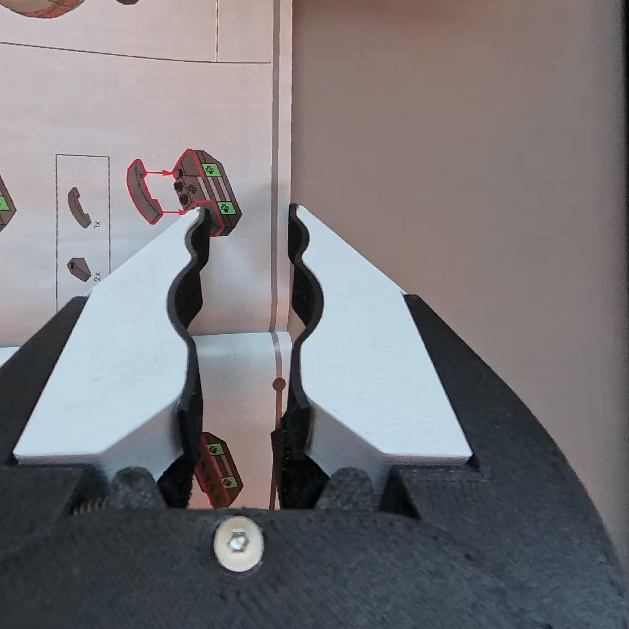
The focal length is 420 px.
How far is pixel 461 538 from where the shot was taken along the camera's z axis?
0.06 m

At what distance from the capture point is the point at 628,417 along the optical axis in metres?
0.25

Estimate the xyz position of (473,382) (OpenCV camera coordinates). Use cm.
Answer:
(2.7, 1.1, 8.2)

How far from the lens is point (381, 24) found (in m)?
0.16

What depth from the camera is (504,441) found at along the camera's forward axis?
0.243 ft

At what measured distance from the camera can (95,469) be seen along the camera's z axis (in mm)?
63

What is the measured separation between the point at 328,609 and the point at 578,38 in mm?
250

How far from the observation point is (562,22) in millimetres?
194

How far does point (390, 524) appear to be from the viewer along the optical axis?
5.9 cm

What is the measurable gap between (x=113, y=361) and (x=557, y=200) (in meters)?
0.21

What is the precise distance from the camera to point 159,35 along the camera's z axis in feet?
0.42

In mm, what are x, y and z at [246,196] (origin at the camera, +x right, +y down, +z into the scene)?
(-26, -45, 151)

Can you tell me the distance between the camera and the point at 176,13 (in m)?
0.13

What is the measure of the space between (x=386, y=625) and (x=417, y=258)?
0.15 metres

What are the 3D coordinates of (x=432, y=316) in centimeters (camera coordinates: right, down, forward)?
(2.3, -0.1, 9.4)
